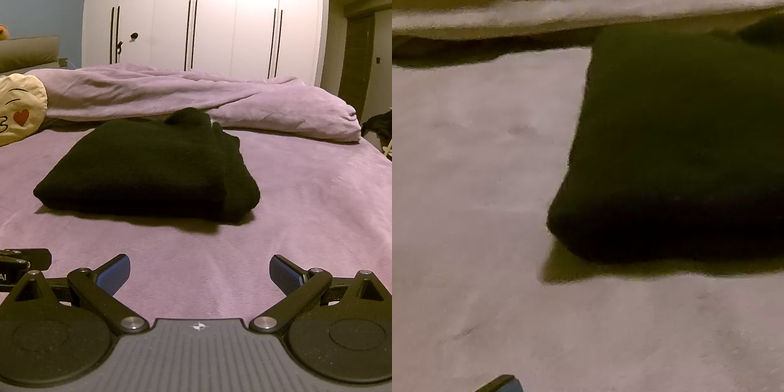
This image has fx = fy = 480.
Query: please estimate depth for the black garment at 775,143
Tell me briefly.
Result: From where the picture was taken, the black garment at 775,143 is about 24.3 centimetres away.
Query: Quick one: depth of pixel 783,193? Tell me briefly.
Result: The camera is separated from pixel 783,193 by 22.8 centimetres.
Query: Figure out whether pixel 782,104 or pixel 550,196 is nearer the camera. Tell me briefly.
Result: Of the two, pixel 550,196 and pixel 782,104, the one nearest the camera is pixel 782,104.
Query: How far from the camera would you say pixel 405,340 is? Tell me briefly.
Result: From the lens, pixel 405,340 is about 21.8 centimetres away.
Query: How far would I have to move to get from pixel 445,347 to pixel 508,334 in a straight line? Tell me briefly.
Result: Straight-line distance, pixel 445,347 to pixel 508,334: 3.1 centimetres.
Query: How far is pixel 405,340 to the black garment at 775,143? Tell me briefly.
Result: The real-world distance between pixel 405,340 and the black garment at 775,143 is approximately 21.4 centimetres.
